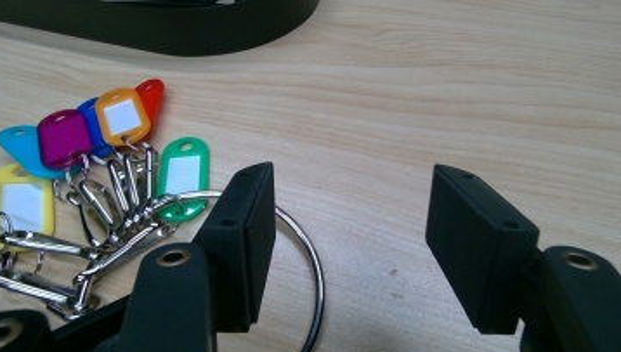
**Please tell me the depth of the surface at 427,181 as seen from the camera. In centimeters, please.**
Its depth is about 16.5 cm.

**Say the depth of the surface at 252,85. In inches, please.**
The camera is 8.2 in from the surface at 252,85.

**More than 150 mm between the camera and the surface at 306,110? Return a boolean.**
true

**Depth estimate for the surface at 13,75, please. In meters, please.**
I'd estimate 0.222 m.

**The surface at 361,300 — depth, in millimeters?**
Roughly 134 mm.

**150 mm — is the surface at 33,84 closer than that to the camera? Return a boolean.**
false

